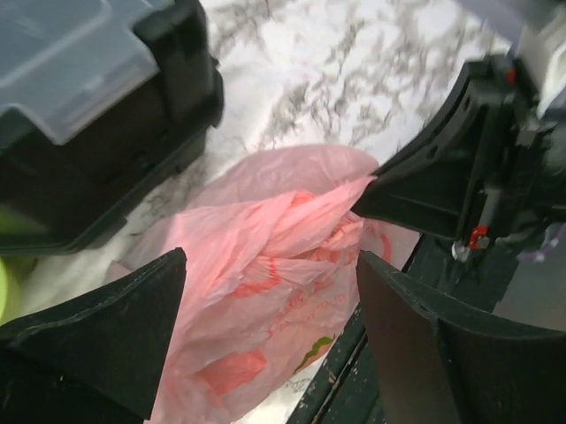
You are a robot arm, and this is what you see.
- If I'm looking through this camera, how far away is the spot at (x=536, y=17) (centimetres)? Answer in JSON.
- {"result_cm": 15.1}
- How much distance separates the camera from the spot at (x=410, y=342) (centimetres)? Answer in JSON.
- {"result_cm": 8.9}
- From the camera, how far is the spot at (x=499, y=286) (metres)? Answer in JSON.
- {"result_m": 0.438}
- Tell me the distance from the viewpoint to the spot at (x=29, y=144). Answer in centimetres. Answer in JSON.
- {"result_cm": 16.7}
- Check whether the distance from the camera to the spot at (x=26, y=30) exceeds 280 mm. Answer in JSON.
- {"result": false}
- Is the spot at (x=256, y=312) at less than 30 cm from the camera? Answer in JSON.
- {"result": true}
